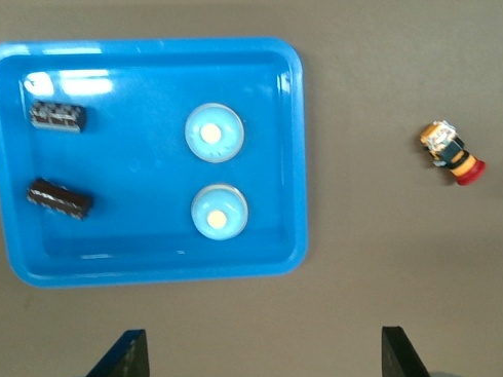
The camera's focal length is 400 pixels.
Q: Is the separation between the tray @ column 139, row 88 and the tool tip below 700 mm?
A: yes
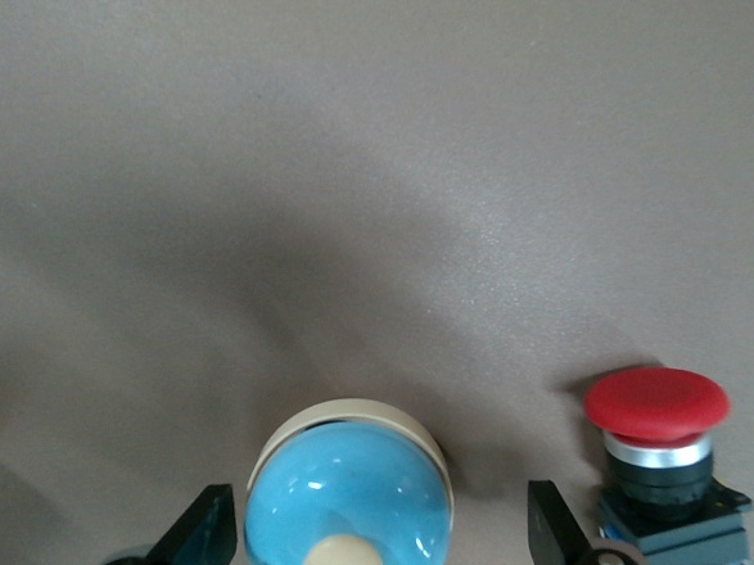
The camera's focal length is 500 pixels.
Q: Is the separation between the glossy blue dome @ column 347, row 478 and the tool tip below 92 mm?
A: yes
